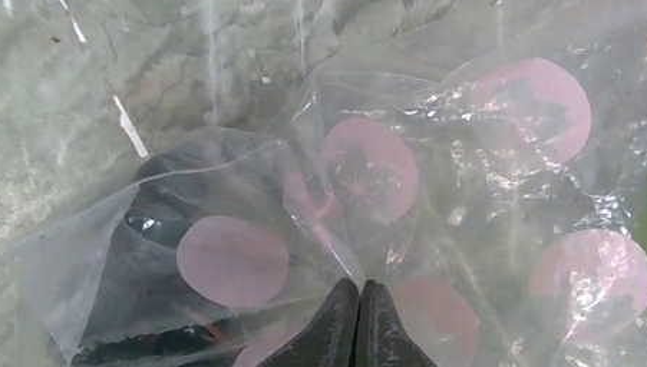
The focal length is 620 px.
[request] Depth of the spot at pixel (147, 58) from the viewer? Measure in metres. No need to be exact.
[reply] 0.19 m
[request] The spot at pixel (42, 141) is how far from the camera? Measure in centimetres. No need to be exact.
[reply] 18 cm
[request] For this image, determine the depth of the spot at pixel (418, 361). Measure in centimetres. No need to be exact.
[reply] 9 cm
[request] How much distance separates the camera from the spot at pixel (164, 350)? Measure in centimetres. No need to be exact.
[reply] 16 cm
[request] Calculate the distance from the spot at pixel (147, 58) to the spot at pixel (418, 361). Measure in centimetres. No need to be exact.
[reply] 14 cm
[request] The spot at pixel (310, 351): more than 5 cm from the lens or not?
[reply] yes
